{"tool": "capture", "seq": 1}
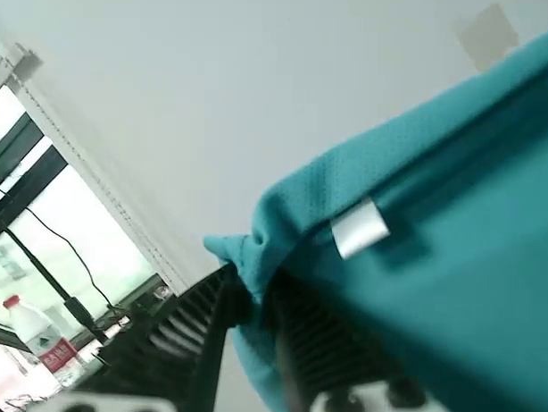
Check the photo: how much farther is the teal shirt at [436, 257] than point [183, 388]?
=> approx. 0.045 m
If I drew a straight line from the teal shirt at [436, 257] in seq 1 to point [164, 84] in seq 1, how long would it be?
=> approx. 0.572 m
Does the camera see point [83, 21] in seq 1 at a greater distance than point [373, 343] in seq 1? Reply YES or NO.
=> YES
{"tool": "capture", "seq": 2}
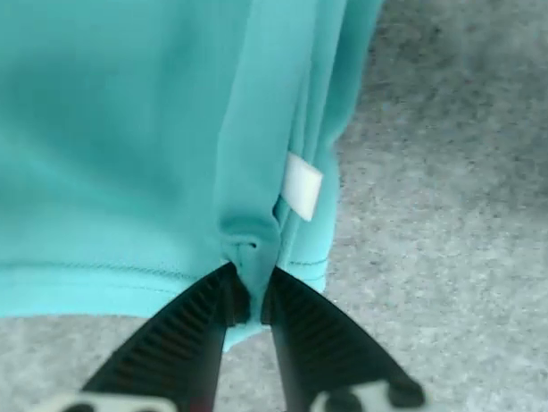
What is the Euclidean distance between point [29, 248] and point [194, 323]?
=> approx. 0.078 m
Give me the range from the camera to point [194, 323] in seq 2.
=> approx. 0.099 m
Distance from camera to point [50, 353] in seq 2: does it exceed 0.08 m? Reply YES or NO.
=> YES
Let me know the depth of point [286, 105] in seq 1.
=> approx. 0.597 m
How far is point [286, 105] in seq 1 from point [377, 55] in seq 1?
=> approx. 0.143 m
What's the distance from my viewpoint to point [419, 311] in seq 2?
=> approx. 0.190 m
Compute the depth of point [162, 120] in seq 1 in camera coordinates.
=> approx. 0.629 m
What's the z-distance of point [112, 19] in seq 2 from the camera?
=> approx. 0.121 m
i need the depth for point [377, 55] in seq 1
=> approx. 0.562 m
